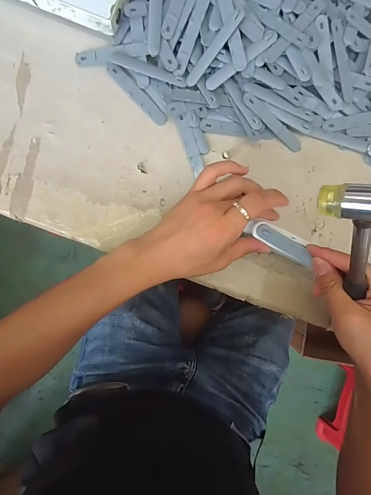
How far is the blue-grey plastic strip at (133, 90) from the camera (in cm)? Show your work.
Edge pixels: (107, 62), (164, 123)
Physical size ≈ 10.4 cm
Size in the image = sqrt((164 - 107)^2 + (123 - 62)^2) = 83 px
Focal length ≈ 280 px
Distance = focal length * physical size / size in the image = 280 * 10.4 / 83 = 35.1 cm
